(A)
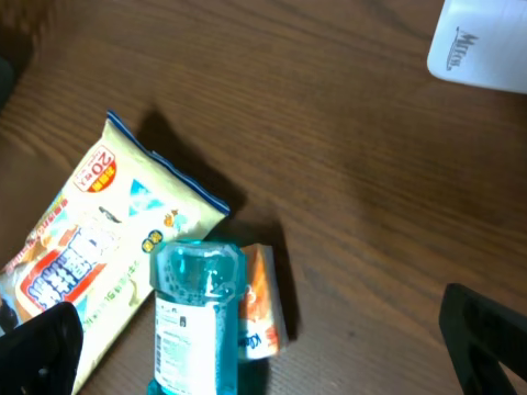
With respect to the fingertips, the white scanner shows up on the right side of the frame.
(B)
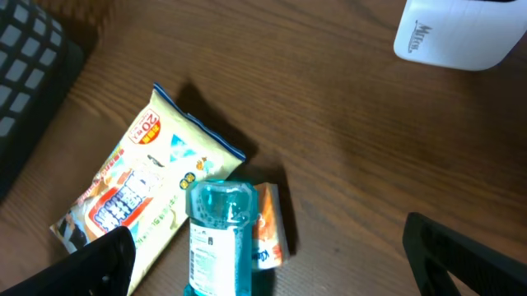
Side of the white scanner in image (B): right.
